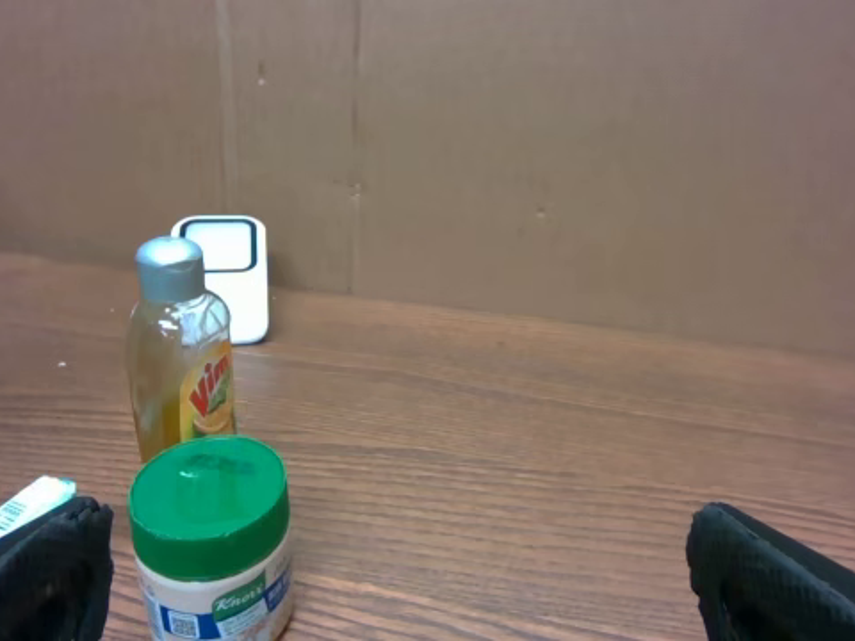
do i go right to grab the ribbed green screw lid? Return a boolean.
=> False
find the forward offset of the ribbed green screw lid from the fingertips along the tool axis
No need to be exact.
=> 122 millimetres
